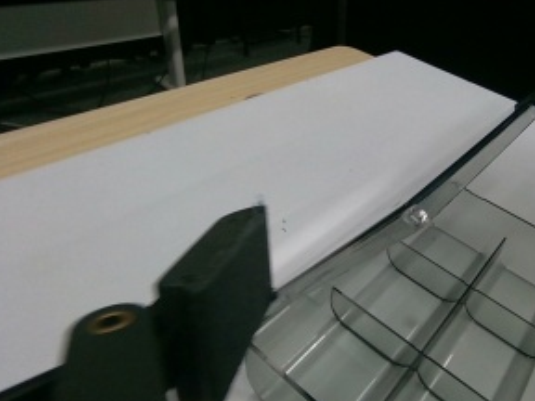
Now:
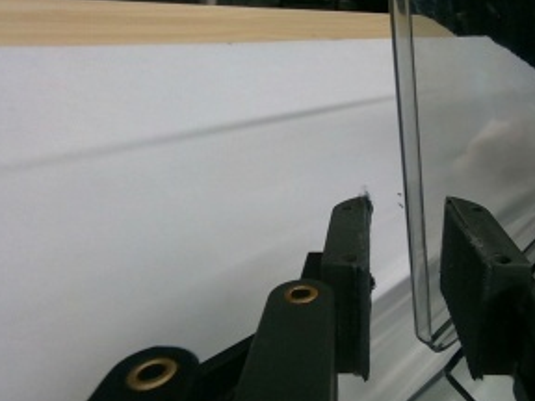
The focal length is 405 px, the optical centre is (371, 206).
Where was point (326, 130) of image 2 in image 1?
[235, 183]
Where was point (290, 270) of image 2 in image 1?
hidden
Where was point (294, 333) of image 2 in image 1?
on the gripper
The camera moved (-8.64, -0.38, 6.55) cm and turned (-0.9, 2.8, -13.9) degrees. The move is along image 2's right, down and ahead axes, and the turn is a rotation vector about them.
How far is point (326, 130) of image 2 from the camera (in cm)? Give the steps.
In image 1: (235, 183)
Lens distortion: small
Corrected for the turn = (235, 183) rotated by (0.9, -2.8, 13.9) degrees = (223, 141)
Shift in x = 223 - 326 = -103 px
Pixels from centre = 223 - 371 = -148 px
Depth = (focal length * move right - pixels from centre * move ahead) / shift = (405 * (-8.64) - (-148) * 6.55) / (-103) = (-3499.2 - (-969.4)) / (-103) = -2529.8 / (-103) = 24.6 cm
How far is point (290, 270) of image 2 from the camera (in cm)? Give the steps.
In image 1: hidden, so can't triangulate
Depth by eye: about 16.4 cm
